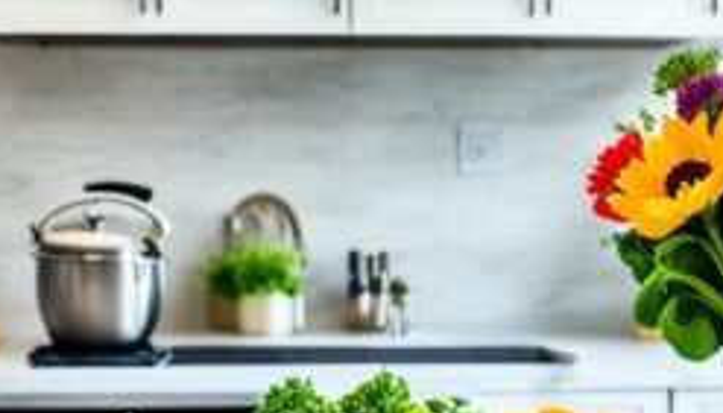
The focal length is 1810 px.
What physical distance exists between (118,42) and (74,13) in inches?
14.5

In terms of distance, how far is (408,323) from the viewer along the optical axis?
443 centimetres

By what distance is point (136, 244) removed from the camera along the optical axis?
3.91 m

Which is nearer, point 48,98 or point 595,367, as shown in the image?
point 595,367

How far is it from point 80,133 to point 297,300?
0.67 metres

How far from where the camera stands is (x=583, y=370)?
3.69m

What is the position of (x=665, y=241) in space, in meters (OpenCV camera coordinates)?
(0.25, 0.03, 1.48)

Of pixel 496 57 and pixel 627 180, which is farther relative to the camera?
pixel 496 57

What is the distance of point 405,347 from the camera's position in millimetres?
4113

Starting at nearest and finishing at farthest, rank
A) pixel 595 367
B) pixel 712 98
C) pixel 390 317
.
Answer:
pixel 712 98
pixel 595 367
pixel 390 317

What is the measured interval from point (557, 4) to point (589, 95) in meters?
0.49

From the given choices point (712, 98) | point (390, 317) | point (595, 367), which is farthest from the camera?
point (390, 317)

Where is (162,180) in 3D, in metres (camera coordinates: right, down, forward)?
(-0.49, -0.06, 4.49)

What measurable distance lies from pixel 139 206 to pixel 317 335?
0.73 metres

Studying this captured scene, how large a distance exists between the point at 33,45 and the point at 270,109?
59 centimetres

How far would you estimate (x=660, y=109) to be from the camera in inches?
178

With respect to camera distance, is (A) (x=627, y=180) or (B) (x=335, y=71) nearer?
(A) (x=627, y=180)

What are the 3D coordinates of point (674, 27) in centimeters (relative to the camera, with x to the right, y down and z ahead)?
(72, -41, 414)

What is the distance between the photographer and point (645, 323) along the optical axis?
153cm

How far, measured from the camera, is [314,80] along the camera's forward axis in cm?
451

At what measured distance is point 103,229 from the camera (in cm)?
443

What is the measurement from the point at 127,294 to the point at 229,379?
33cm

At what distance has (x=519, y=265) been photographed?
4540 mm
